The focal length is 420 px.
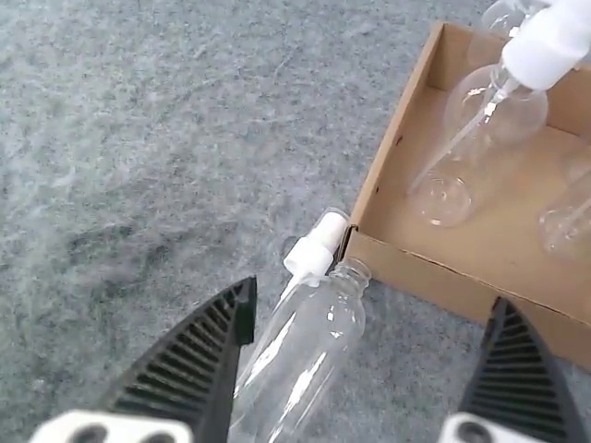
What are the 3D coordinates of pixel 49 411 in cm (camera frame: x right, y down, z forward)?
(-12.4, 9.2, 20.2)

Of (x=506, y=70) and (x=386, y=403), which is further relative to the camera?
(x=386, y=403)

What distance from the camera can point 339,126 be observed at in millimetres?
282

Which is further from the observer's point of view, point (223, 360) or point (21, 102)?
point (21, 102)

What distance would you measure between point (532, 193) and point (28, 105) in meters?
0.339

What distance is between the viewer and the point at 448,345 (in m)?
0.219

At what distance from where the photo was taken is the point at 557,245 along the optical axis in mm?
244

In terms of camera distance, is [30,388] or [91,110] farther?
[91,110]

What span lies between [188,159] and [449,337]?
0.188m

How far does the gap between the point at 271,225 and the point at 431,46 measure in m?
0.141

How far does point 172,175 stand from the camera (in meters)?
0.263

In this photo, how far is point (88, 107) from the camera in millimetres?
287

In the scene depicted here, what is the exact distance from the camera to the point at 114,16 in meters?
0.329

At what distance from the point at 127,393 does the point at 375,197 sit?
19.9cm

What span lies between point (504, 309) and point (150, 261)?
0.618 feet

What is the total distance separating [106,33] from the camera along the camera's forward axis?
320 mm

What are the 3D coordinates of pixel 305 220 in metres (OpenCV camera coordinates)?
(0.001, -0.001, 0.250)

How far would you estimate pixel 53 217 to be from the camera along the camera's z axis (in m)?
0.248

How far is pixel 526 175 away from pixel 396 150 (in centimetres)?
8.3

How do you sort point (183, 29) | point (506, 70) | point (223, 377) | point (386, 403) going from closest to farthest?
point (223, 377) → point (506, 70) → point (386, 403) → point (183, 29)

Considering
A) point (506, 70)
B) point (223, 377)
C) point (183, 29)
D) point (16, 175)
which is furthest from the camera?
point (183, 29)

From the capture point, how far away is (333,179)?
263 millimetres

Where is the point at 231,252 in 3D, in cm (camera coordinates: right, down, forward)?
(-4.2, 1.7, 24.0)
